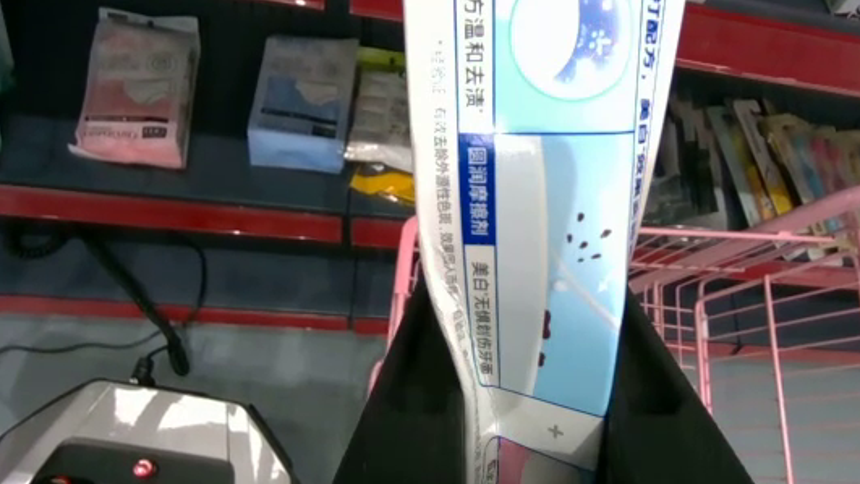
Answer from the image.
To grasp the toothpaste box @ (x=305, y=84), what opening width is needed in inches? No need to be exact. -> roughly 4 inches
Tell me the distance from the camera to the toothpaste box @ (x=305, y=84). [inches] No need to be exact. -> roughly 26 inches
